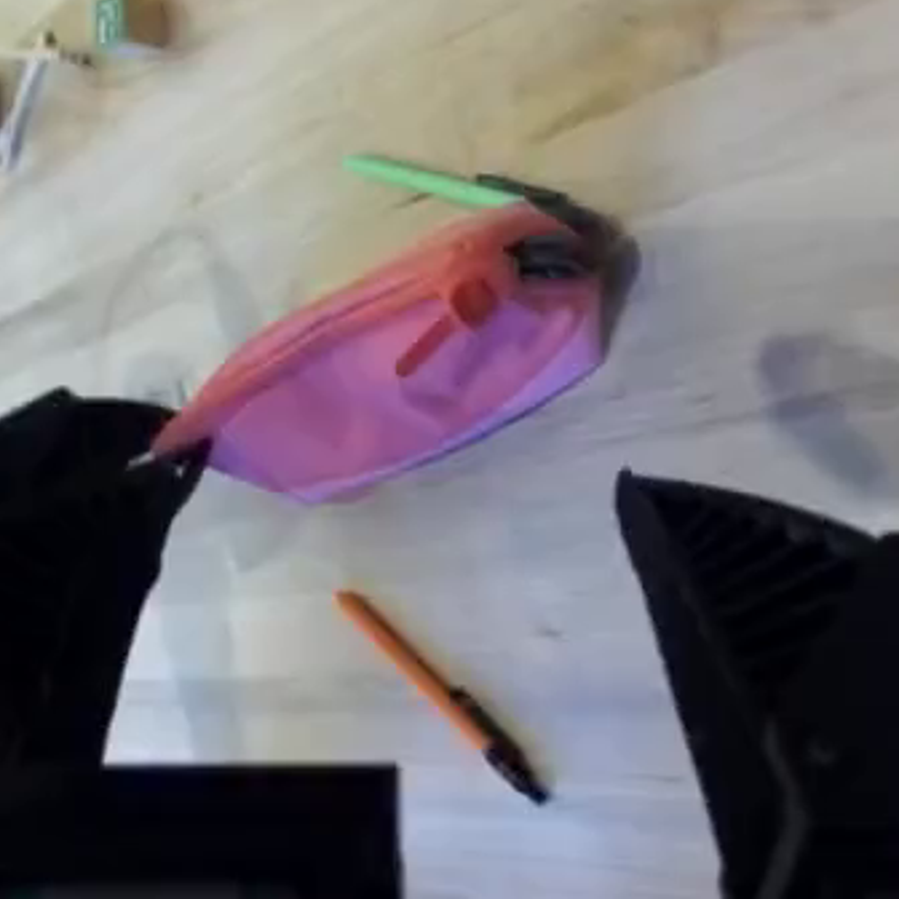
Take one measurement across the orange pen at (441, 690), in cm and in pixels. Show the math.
Physical size ≈ 13.9 cm
Opposite edges: (349, 593), (545, 798)
Size in the image = √((545 − 349)² + (798 − 593)²) = 284 px
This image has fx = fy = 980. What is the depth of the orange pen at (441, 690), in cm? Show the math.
Distance = focal length × physical size / size in the image = 980 × 13.9 / 284 = 48.0 cm
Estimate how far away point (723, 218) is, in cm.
37.4
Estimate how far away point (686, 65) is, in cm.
38.0
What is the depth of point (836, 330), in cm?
34.9
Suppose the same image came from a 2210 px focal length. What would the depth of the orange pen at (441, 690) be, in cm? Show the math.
Distance = focal length × physical size / size in the image = 2210 × 13.9 / 284 = 108.2 cm
